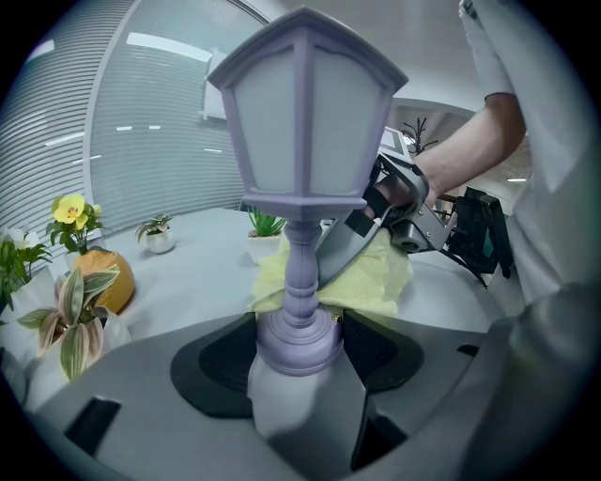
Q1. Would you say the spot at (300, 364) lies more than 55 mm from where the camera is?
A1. Yes

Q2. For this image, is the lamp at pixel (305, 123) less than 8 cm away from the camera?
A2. Yes

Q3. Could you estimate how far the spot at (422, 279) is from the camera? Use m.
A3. The camera is 0.184 m from the spot at (422, 279).

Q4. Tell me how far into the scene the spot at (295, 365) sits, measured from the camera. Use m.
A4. The spot at (295, 365) sits about 0.071 m away.

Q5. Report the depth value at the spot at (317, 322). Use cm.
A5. Roughly 8.5 cm from the viewpoint.

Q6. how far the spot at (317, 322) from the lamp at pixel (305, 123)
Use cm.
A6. approx 10.2 cm

